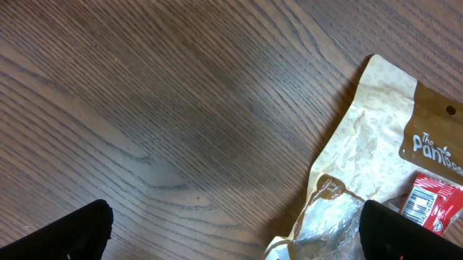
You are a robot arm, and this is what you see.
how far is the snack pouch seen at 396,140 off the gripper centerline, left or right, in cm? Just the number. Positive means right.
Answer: 12
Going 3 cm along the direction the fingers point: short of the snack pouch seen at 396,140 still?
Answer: yep
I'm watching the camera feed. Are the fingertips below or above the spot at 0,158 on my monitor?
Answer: below
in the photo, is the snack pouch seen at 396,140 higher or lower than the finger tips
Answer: higher
